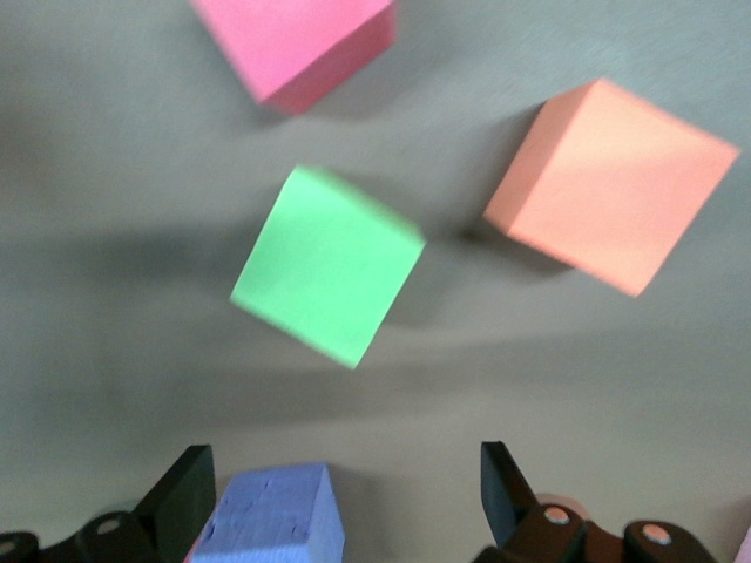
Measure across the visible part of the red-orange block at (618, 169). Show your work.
Physical span ≈ 6.3 cm
Endpoints: (570, 263), (652, 105)
Span in the image = √((652 - 570)² + (263 - 105)²) = 178 px
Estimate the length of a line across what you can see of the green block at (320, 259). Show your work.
Physical span ≈ 5.8 cm
Endpoints: (263, 227), (392, 299)
Span in the image = √((392 - 263)² + (299 - 227)²) = 148 px
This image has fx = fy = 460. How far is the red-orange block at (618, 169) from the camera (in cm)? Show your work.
Depth = focal length × physical span / span in the image = 460 × 6.3 / 178 = 16.3 cm
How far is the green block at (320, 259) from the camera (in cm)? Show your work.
Depth = focal length × physical span / span in the image = 460 × 5.8 / 148 = 18.0 cm
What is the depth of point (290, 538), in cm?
21.7
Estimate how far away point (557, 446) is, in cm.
26.2
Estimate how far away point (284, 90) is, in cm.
17.2
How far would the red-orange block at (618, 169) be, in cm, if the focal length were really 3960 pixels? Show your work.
Depth = focal length × physical span / span in the image = 3960 × 6.3 / 178 = 140.2 cm
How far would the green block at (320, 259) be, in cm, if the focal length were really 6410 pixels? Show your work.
Depth = focal length × physical span / span in the image = 6410 × 5.8 / 148 = 251.2 cm
